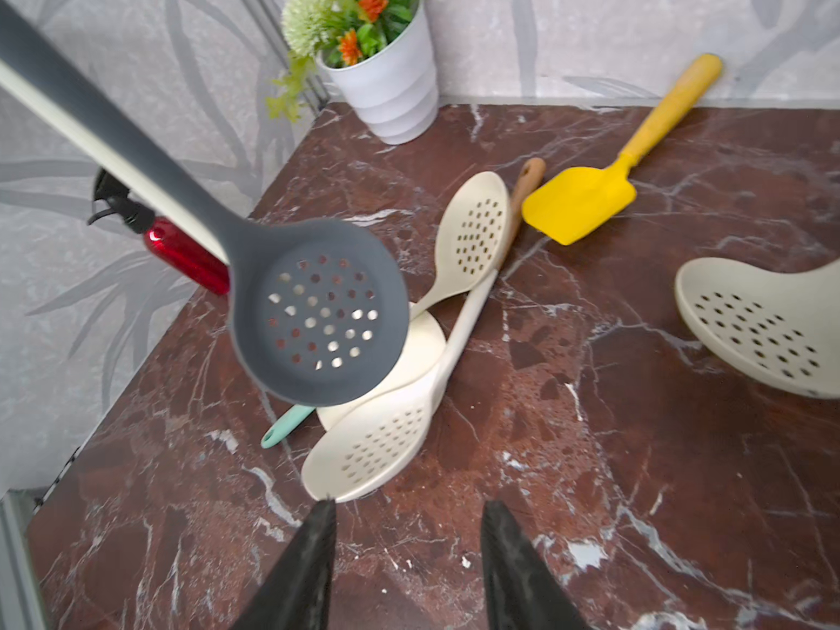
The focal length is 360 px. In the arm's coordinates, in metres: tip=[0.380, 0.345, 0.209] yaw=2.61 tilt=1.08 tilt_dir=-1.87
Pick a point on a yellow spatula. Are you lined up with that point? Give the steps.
Yellow spatula: pixel (584, 196)
Going straight down, the gripper lands at: (522, 542)
Gap right in the picture: about 0.098 m
Gap up in the picture: about 0.247 m
Picture right, in the arm's axes = (cos(yaw), sin(yaw)) = (cos(2.61), sin(2.61)) = (-0.862, 0.507)
Picture up, in the arm's axes = (-sin(yaw), cos(yaw)) = (-0.507, -0.862)
Move = gap right * picture right + gap up * picture up = 0.098 * (-0.862, 0.507) + 0.247 * (-0.507, -0.862) = (-0.210, -0.163) m
Goal = tip + move = (0.380, 0.345) + (-0.210, -0.163) = (0.170, 0.182) m
Distance to move = sqrt((-0.210)^2 + (-0.163)^2) = 0.266 m
Lined up (within 0.02 m)? 0.266 >= 0.02, so no
